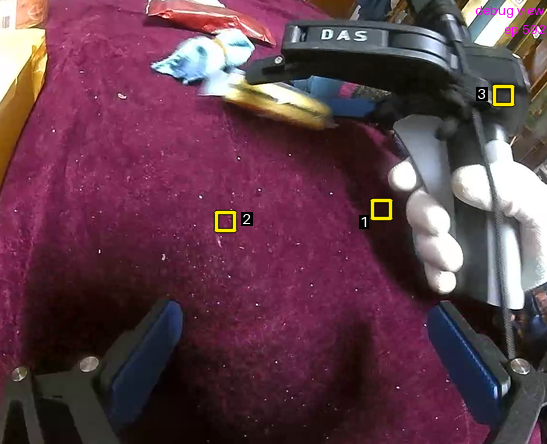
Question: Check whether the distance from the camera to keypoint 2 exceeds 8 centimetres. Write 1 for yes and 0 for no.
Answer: 1

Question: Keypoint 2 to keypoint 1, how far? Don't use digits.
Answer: twelve centimetres

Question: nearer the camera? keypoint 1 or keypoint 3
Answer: keypoint 3

